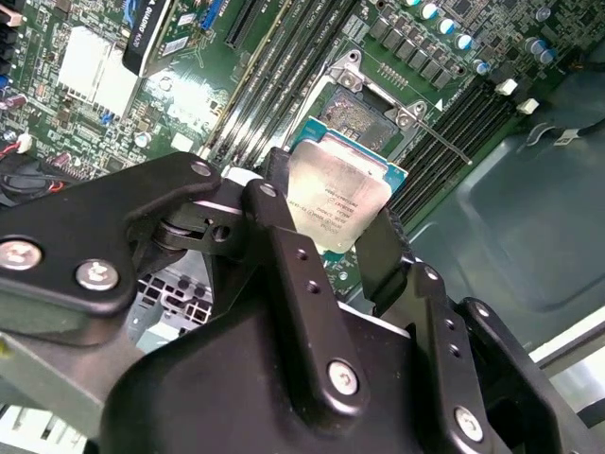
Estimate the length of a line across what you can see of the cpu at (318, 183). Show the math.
Real size ≈ 4.3 cm
Endpoints: (287, 164), (375, 217)
Size in the image = √((375 − 287)² + (217 − 164)²) = 103 px
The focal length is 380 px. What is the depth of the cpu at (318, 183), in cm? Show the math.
Distance from the camera = focal length × real size / size in the image = 380 × 4.3 / 103 = 15.9 cm
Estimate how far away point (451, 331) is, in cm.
9.5
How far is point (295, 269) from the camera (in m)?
0.084
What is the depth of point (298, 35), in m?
0.229
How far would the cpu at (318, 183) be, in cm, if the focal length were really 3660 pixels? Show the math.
Distance from the camera = focal length × real size / size in the image = 3660 × 4.3 / 103 = 152.8 cm
